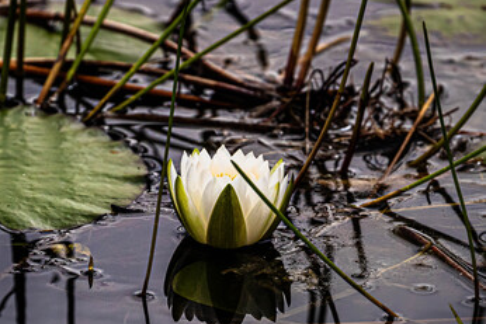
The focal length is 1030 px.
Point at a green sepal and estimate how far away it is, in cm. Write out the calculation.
Location: (188, 212)
Endpoints: (177, 176), (204, 243)
Span in the image = √((204 - 177)² + (243 - 176)²) = 72 px
Actual span ≈ 6.0 cm
Distance = focal length · actual span / span in the image = 1030 · 6.0 / 72 = 85.8 cm
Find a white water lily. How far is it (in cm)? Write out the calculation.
Location: (226, 197)
Endpoints: (169, 187), (285, 205)
Span in the image = √((285 - 169)² + (205 - 187)²) = 117 px
Actual span ≈ 9.6 cm
Distance = focal length · actual span / span in the image = 1030 · 9.6 / 117 = 84.5 cm
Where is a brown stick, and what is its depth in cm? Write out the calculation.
Location: (405, 140)
Endpoints: (374, 192), (433, 94)
Span in the image = √((433 - 374)² + (192 - 94)²) = 114 px
Actual span ≈ 12.0 cm
Distance = focal length · actual span / span in the image = 1030 · 12.0 / 114 = 108.4 cm
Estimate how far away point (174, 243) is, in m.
0.89
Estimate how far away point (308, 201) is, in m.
0.96
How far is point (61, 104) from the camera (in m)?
1.18
